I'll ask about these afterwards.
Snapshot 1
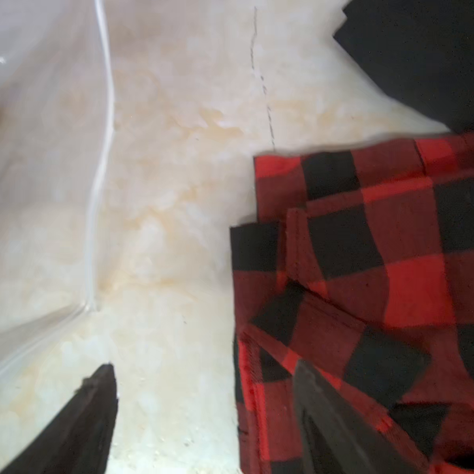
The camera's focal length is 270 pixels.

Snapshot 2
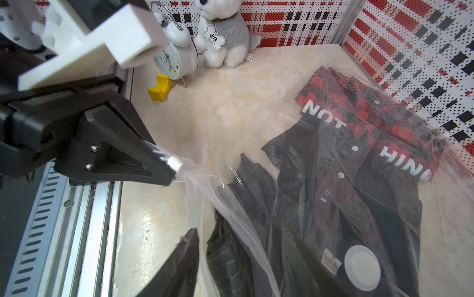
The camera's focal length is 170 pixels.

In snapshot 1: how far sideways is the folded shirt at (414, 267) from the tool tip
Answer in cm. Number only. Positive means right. 13.0
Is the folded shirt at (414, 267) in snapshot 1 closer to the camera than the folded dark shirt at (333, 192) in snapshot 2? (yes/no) yes
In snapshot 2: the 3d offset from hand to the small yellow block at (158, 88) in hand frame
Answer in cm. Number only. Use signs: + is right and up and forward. [-20.5, 2.3, 37.7]
